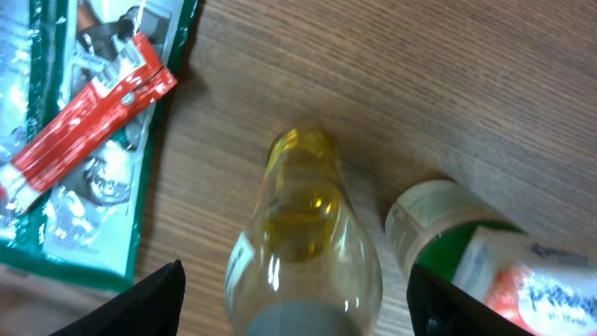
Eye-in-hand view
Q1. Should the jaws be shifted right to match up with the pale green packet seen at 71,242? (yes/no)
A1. no

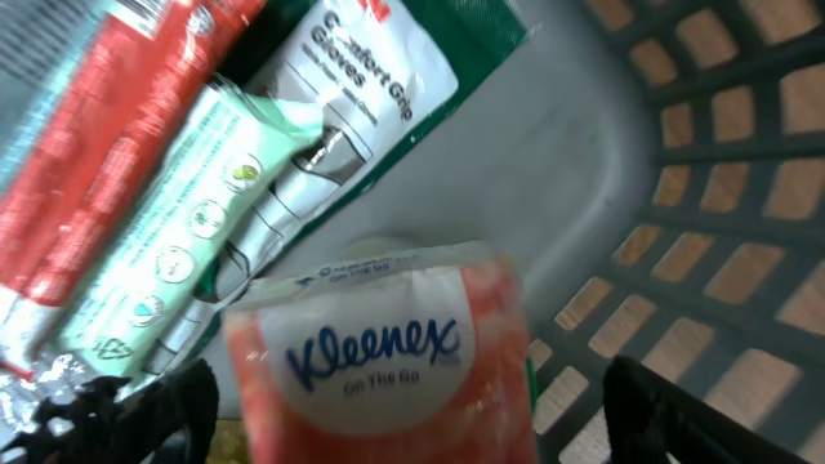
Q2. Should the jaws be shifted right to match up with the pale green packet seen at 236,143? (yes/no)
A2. no

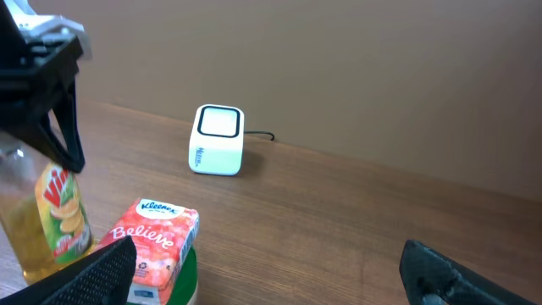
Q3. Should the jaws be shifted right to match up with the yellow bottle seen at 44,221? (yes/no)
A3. no

